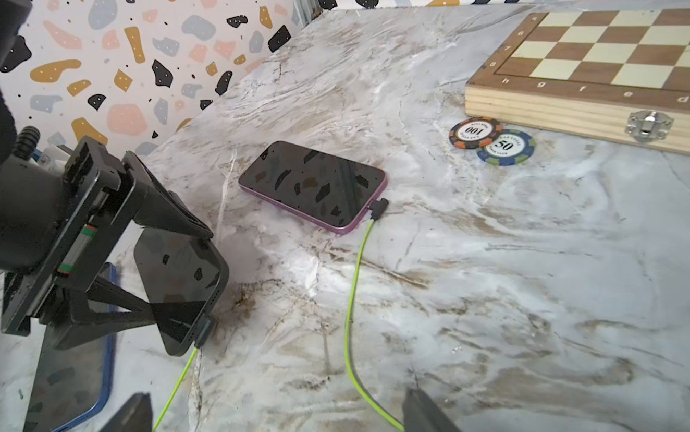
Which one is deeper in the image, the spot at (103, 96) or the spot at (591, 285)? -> the spot at (103, 96)
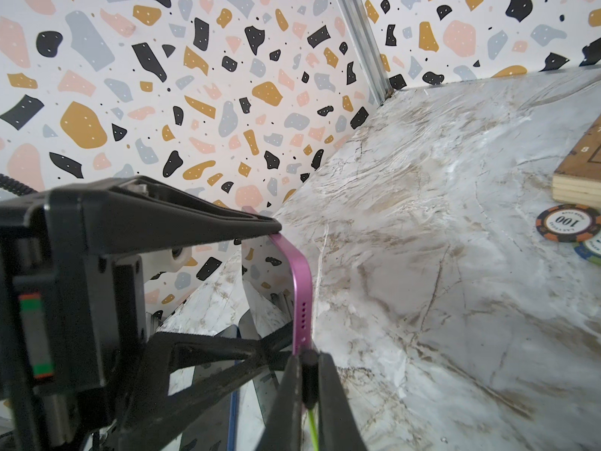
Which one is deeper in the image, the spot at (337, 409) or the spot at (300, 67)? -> the spot at (300, 67)
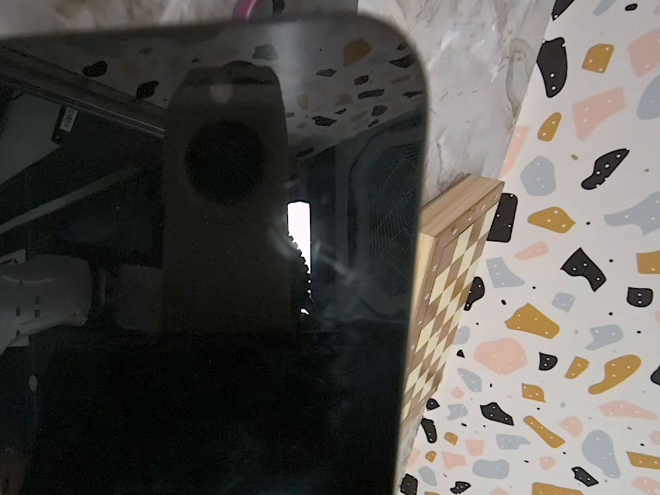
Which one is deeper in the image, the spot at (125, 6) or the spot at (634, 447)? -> the spot at (634, 447)
